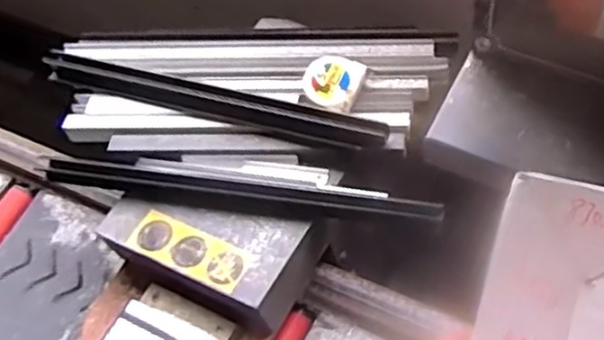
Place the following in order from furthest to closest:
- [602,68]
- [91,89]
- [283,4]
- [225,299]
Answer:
[283,4], [91,89], [225,299], [602,68]

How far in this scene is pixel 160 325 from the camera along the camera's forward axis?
807mm

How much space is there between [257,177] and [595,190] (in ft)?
1.831

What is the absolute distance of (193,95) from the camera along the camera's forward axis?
3.020ft

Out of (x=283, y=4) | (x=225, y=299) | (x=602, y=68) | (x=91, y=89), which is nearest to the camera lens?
(x=602, y=68)

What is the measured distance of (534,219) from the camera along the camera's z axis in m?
0.330

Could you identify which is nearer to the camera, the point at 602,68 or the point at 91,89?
the point at 602,68

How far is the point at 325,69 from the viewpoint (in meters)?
0.834

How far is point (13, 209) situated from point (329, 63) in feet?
1.639

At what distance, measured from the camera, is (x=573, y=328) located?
0.322 meters

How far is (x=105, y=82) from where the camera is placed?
960 millimetres

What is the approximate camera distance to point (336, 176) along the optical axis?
0.830m

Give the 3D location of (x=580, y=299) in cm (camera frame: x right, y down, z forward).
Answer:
(13.5, 6.3, 32.1)

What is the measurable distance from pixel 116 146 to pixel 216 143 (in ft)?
0.389

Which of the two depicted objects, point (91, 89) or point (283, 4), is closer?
point (91, 89)

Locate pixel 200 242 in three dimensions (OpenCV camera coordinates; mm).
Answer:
(-110, 83, 817)

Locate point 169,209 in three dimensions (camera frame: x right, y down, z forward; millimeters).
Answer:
(-147, 48, 851)

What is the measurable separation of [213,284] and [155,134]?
221mm

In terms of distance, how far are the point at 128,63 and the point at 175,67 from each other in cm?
6.0

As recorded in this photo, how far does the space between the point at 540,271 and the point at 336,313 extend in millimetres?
541

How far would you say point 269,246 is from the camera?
0.795 meters

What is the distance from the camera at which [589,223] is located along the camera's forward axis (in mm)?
319
